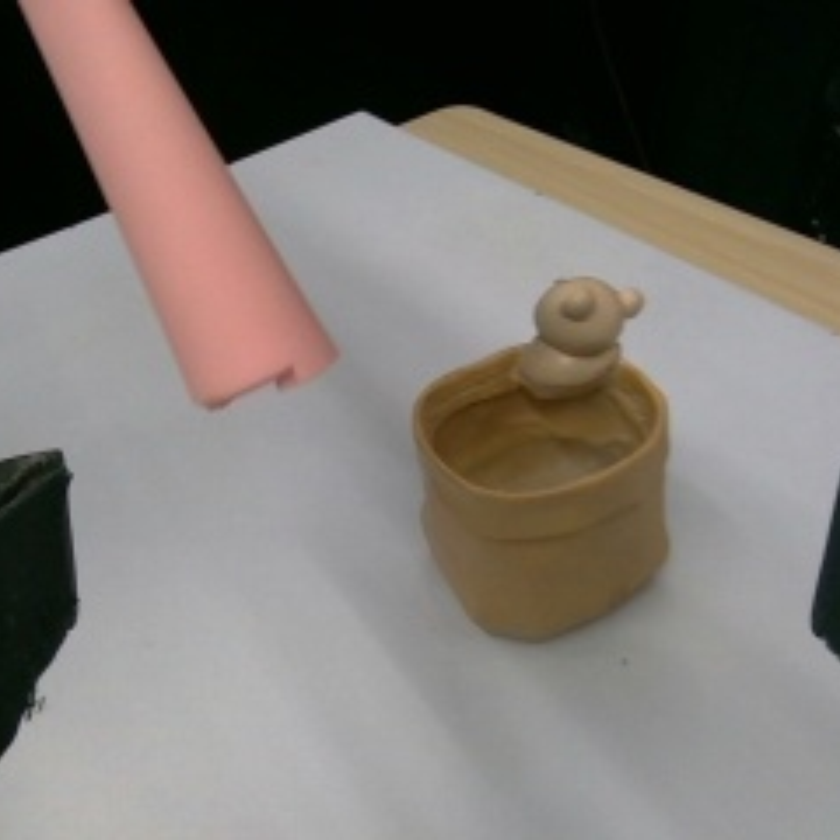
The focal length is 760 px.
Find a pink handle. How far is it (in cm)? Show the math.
Location: (239, 323)
Endpoints: (115, 212), (223, 164)
Size in pixels = sqrt((223 - 115)**2 + (212 - 164)**2) = 118 px
Real size ~ 2.2 cm
Distance from the camera = focal length * real size / size in pixels = 760 * 2.2 / 118 = 14.2 cm
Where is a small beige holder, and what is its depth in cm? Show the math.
Location: (540, 425)
Endpoints: (534, 341), (558, 631)
Size in pixels = sqrt((558 - 534)**2 + (631 - 341)**2) = 291 px
Real size ~ 9.6 cm
Distance from the camera = focal length * real size / size in pixels = 760 * 9.6 / 291 = 25.1 cm
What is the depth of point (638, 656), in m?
0.254
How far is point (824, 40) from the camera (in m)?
1.109
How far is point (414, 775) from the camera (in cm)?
23.4
